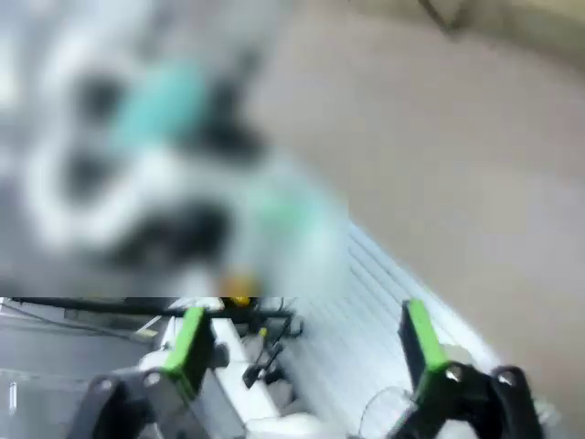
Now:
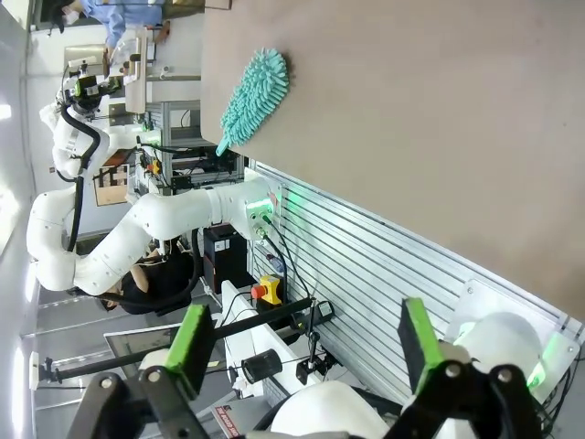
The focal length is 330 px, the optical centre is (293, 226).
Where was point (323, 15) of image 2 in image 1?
[427, 66]
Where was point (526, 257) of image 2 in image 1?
[527, 345]
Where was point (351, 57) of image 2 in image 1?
[440, 116]
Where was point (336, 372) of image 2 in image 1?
[281, 388]
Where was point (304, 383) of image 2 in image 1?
[248, 387]
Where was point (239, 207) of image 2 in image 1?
[249, 197]
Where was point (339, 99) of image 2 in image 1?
[411, 147]
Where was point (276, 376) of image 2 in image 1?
[218, 370]
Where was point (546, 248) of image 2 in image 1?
[545, 343]
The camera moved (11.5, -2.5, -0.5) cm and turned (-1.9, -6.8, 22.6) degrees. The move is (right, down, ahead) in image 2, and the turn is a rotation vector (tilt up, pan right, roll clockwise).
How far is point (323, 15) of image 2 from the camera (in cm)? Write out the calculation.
Match in image 1: (427, 66)
Lens distortion: too large to triangulate
Depth ≈ 48.1 cm
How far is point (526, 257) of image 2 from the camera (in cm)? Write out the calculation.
Match in image 1: (527, 345)
Lens distortion: too large to triangulate
Depth ≈ 29.5 cm
